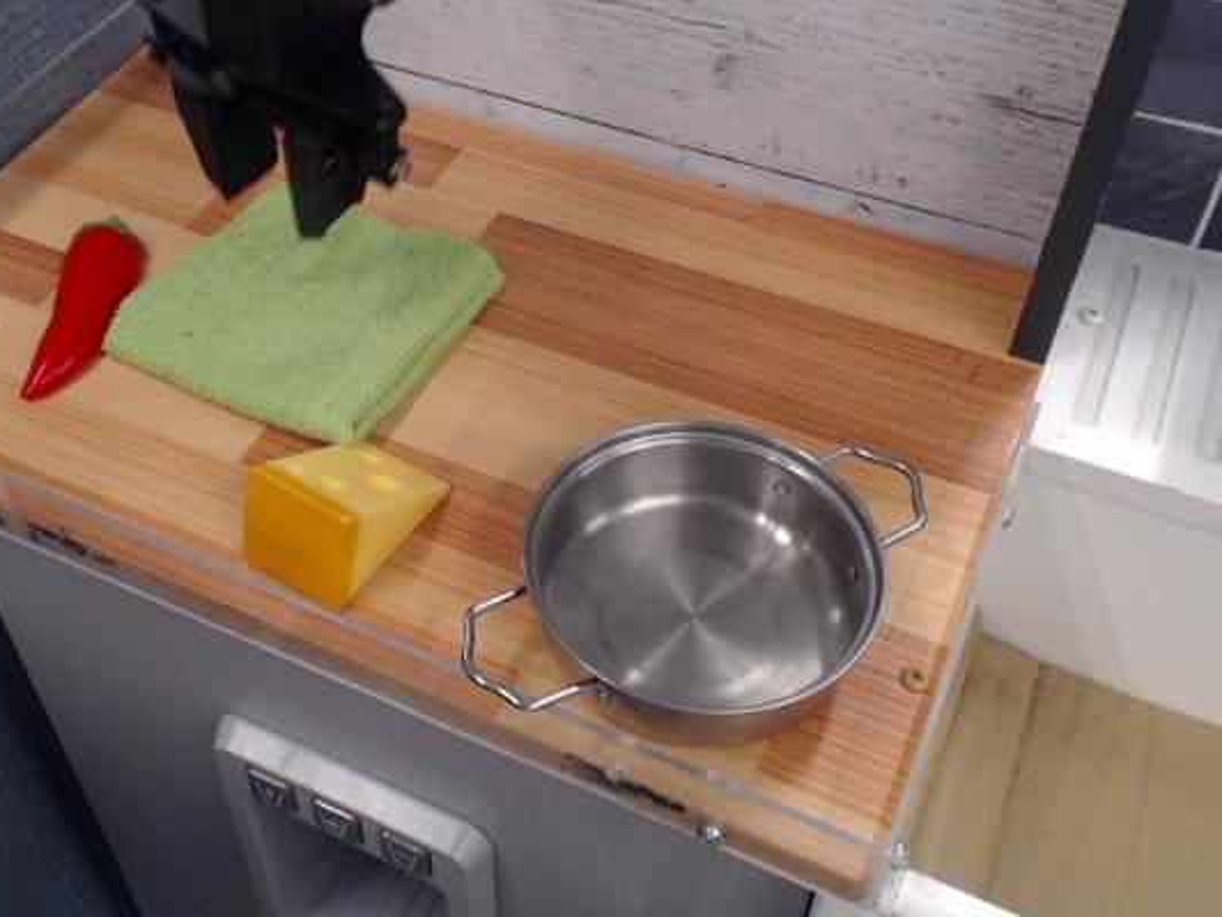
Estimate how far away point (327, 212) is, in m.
0.44
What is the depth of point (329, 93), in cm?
40.8
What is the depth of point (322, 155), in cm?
41.8
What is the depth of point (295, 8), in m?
0.40
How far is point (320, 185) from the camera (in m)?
0.43
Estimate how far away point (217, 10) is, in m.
0.40
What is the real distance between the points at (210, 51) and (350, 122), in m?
0.05
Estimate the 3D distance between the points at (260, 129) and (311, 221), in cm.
4.4
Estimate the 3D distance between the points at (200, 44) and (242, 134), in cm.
4.4
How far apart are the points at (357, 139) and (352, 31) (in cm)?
3.3
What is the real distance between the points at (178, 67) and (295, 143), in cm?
5.0
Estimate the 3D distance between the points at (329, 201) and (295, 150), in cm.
2.1
